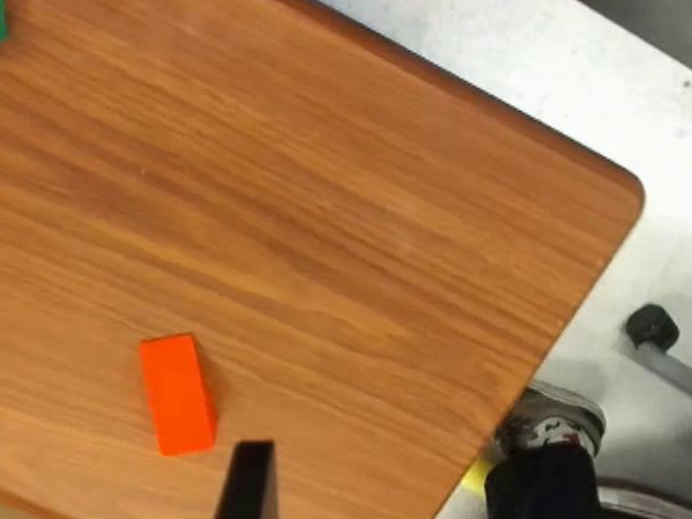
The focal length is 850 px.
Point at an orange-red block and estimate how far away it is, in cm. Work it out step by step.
Location: (178, 398)
Edges: (165, 337), (191, 452)
Span in the image = sqrt((191 - 165)**2 + (452 - 337)**2) = 118 px
Actual span ~ 6.8 cm
Distance = focal length * actual span / span in the image = 850 * 6.8 / 118 = 49.0 cm
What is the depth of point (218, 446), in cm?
50.2
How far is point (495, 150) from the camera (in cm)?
42.5
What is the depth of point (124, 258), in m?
0.449
